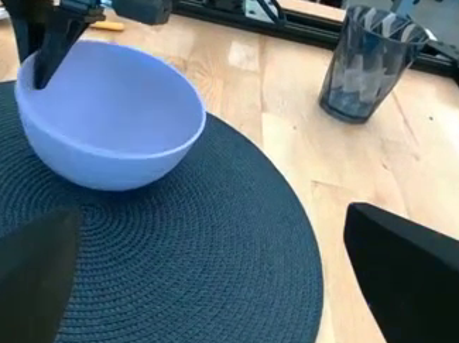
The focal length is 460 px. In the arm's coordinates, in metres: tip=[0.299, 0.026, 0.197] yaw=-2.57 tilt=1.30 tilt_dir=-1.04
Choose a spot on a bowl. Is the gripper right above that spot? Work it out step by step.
Bowl: pixel (115, 115)
Where the gripper would land: below the picture
Gap right in the picture ≈ -0.034 m
Gap up in the picture ≈ 0.281 m
Picture right, in the arm's axes = (cos(yaw), sin(yaw)) = (cos(-2.57), sin(-2.57)) = (-0.841, -0.541)
Picture up, in the arm's axes = (-sin(yaw), cos(yaw)) = (0.541, -0.841)
Move = gap right × picture right + gap up × picture up = -0.034 × (-0.841, -0.541) + 0.281 × (0.541, -0.841) = (0.181, -0.218) m
New position = tip + move = (0.299, 0.026) + (0.181, -0.218) = (0.480, -0.192) m
Length of the move = √(0.181² + (-0.218)²) = 0.283 m
Lined up (within 0.02 m)? 0.283 ≥ 0.02, so no
